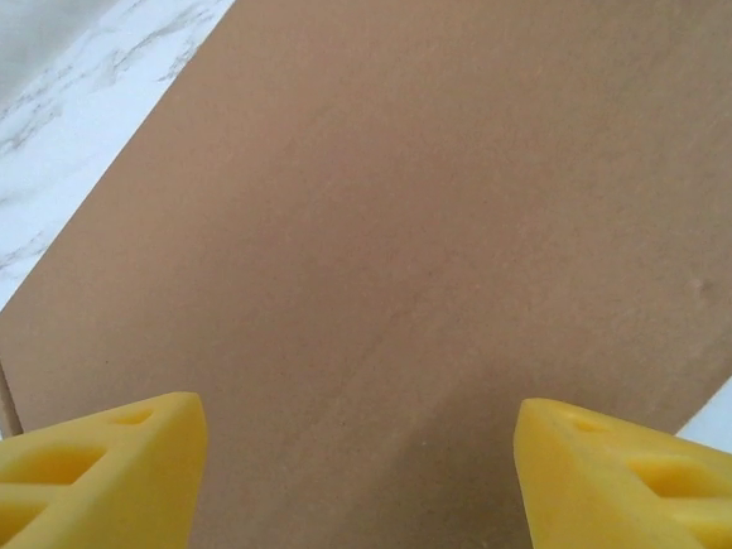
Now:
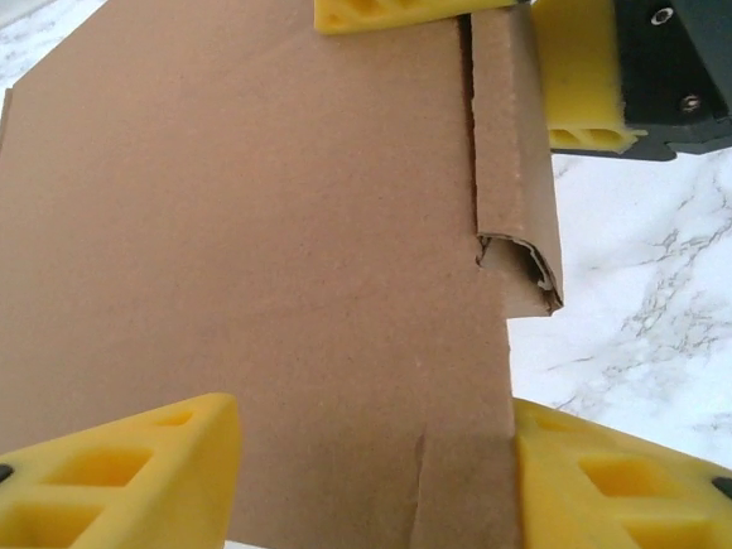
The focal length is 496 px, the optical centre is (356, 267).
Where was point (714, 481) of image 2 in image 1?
on the gripper
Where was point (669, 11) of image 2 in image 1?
out of view
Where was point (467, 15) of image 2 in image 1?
moved
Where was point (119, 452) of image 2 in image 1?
on the gripper
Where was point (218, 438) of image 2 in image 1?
on the gripper
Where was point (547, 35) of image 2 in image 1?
out of view
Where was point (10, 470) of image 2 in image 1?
on the gripper
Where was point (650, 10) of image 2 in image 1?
out of view
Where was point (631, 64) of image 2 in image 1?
out of view
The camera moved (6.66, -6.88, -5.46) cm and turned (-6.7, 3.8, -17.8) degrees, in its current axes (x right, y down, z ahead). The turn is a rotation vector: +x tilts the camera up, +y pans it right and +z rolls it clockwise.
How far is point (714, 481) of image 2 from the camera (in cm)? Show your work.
In image 1: it moves with the camera, so can't triangulate
Estimated depth: about 6.2 cm
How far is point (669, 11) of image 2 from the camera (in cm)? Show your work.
In image 1: out of view, so can't triangulate
Estimated depth: about 11.0 cm
